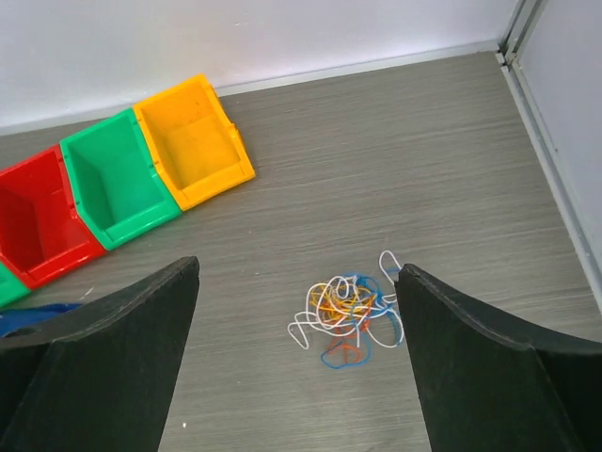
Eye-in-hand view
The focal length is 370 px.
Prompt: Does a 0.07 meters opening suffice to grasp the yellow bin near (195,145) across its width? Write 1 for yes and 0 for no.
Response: 0

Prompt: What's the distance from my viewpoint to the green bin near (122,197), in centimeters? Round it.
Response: 58 centimeters.

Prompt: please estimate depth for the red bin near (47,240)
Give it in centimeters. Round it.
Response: 57 centimeters.

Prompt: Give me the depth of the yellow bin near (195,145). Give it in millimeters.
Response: 602 millimeters.

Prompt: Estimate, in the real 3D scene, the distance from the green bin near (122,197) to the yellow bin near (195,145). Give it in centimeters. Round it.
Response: 14 centimeters.

